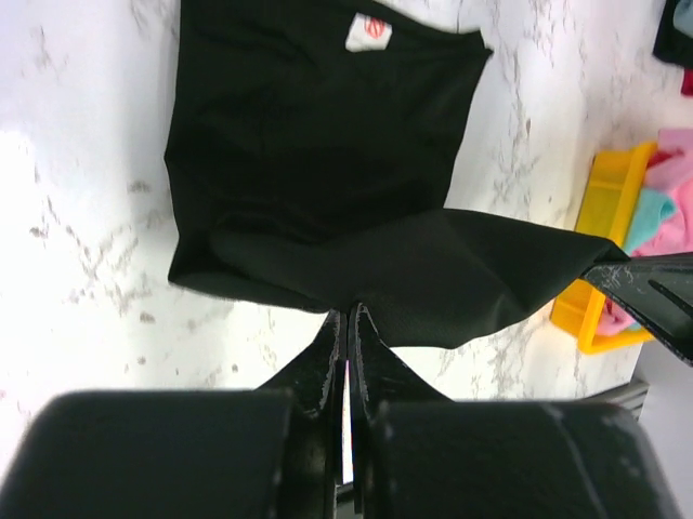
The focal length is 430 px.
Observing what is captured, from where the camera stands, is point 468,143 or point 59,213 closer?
point 59,213

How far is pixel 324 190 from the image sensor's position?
32.5cm

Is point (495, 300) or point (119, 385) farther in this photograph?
point (119, 385)

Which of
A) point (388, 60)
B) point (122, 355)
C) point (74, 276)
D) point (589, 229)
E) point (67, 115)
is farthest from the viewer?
point (589, 229)

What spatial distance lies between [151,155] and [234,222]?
0.220ft

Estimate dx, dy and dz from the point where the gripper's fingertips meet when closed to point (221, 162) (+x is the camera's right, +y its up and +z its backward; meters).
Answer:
(-0.087, 0.085, -0.136)

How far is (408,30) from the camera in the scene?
0.322 meters

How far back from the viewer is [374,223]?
0.352m

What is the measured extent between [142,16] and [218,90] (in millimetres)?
55

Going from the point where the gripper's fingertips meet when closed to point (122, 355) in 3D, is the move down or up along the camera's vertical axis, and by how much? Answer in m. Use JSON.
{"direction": "down", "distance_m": 0.047}

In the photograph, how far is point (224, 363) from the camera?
0.337 m

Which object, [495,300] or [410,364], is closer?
[495,300]

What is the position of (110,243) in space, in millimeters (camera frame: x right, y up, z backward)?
(-155, 11, -271)

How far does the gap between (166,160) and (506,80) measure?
0.304 meters

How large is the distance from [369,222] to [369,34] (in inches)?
5.54

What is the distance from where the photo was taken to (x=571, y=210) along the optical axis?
497mm

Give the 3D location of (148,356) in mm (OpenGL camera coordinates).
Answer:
(-147, -69, -305)

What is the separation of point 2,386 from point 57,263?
0.087 metres

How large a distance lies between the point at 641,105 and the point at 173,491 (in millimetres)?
627

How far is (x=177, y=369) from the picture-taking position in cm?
31.9

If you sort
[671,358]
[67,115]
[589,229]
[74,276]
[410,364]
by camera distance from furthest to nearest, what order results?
[671,358]
[589,229]
[410,364]
[74,276]
[67,115]

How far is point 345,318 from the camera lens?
129 mm

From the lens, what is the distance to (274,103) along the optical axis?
0.948 ft

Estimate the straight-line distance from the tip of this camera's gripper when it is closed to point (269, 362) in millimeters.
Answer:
229

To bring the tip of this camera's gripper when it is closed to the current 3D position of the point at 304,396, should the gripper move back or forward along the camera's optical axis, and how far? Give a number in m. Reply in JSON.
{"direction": "back", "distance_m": 0.076}

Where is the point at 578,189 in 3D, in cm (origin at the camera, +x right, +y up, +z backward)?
(26.4, 8.4, -49.2)

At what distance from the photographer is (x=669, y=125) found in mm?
548
